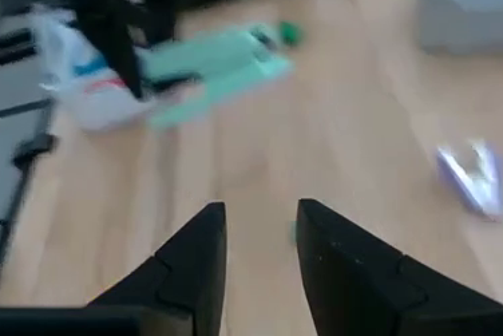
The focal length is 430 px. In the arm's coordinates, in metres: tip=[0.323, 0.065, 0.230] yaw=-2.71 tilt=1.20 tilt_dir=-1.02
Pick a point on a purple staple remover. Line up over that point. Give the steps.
Purple staple remover: at (475, 185)
Where the gripper would land: below the image
Offset right in the image ~ 0.130 m
Offset up in the image ~ 0.154 m
Image right, in the arm's axes = (cos(yaw), sin(yaw)) = (cos(-2.71), sin(-2.71)) = (-0.908, -0.418)
Image up, in the arm's axes = (-sin(yaw), cos(yaw)) = (0.418, -0.908)
Move = offset right * image right + offset up * image up = 0.130 * (-0.908, -0.418) + 0.154 * (0.418, -0.908) = (-0.054, -0.194) m
New position = tip + move = (0.323, 0.065) + (-0.054, -0.194) = (0.269, -0.129) m
Distance to move = sqrt((-0.054)**2 + (-0.194)**2) = 0.201 m
Lined up before the move (within 0.02 m)? 0.201 >= 0.02, so no
